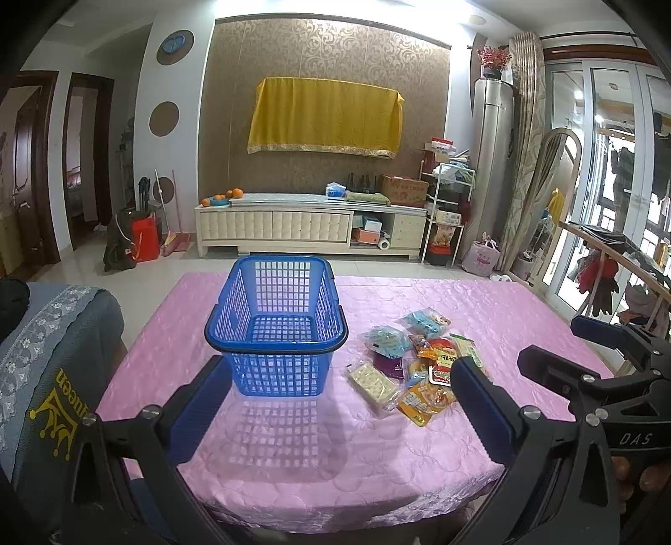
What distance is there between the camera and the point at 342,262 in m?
1.787

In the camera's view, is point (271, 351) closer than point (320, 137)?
Yes

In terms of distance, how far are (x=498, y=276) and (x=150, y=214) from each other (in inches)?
108.76

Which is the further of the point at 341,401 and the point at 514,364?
the point at 514,364

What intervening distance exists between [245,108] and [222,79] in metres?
0.346

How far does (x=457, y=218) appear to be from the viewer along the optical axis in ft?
5.721

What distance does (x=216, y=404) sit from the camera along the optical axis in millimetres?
86

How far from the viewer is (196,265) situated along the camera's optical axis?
5.097ft

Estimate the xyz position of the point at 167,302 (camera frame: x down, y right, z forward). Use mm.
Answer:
(49, -392, 493)

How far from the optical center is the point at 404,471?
246 millimetres

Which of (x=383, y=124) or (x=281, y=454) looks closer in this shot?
(x=281, y=454)

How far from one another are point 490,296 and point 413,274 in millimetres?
1063

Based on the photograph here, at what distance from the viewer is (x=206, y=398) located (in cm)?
8.0

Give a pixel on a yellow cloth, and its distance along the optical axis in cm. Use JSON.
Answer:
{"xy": [325, 115], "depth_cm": 157.8}

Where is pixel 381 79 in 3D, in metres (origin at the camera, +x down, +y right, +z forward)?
(-1.562, 0.322, 1.528)

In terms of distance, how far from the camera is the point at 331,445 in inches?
10.92

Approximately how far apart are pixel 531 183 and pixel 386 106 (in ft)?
4.371

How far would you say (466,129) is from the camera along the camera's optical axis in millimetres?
1745
